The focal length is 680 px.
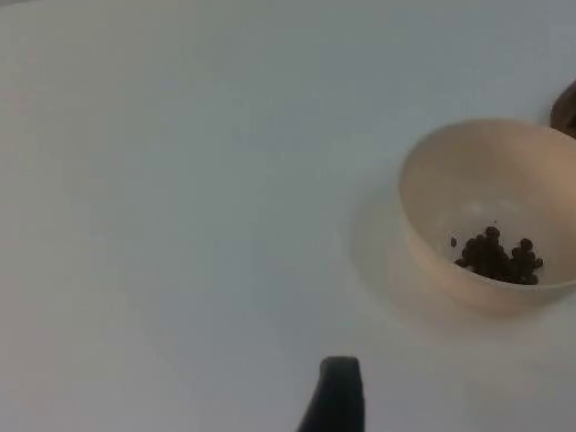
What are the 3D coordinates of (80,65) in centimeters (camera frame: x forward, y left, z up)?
(62.0, 18.7, 13.5)

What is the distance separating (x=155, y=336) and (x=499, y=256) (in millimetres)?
235

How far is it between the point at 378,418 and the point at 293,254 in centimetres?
13.1

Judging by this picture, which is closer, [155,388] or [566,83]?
[155,388]

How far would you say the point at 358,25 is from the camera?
2.149 feet

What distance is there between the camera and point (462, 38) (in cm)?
64.0

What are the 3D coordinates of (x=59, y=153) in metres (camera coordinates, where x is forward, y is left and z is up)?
(0.548, 0.182, 0.050)

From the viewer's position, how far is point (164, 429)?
15.76 inches

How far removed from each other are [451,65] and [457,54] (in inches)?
0.71

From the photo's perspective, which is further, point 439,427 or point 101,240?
point 101,240

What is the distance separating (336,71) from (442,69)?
9.6 cm

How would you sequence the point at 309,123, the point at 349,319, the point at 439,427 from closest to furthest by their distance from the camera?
the point at 439,427
the point at 349,319
the point at 309,123

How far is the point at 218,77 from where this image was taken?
1.993 ft

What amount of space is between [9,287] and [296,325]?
0.196 meters

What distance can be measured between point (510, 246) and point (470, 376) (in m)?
0.107

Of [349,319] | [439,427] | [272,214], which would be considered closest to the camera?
[439,427]

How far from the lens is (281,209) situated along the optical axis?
508 mm

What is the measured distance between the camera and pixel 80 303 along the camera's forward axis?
17.99 inches

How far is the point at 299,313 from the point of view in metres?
0.451

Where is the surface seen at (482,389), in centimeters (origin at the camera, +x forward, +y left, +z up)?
(41.3, -11.9, -10.6)

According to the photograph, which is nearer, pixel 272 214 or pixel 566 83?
pixel 272 214

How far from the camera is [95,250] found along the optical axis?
485mm

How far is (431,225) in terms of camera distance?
0.494 meters
